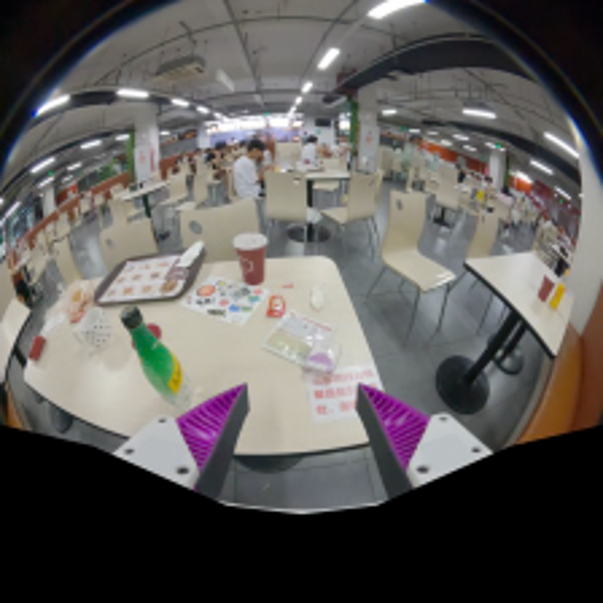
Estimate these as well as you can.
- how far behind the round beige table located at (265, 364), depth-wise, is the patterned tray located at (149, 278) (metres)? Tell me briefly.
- 0.217 m more distance.
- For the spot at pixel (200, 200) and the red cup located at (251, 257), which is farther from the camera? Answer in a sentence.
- The spot at pixel (200, 200) is farther.
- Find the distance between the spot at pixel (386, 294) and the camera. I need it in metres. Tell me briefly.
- Close to 1.859 m.
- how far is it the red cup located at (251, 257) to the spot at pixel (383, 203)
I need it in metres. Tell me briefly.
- Looks like 4.193 m.
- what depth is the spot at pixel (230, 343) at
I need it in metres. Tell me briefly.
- Close to 0.486 m.
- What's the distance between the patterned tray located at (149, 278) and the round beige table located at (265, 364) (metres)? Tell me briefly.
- Around 0.530 m, point to point.
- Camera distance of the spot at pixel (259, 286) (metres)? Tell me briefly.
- About 0.645 m.
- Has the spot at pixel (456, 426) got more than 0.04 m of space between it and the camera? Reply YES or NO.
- YES
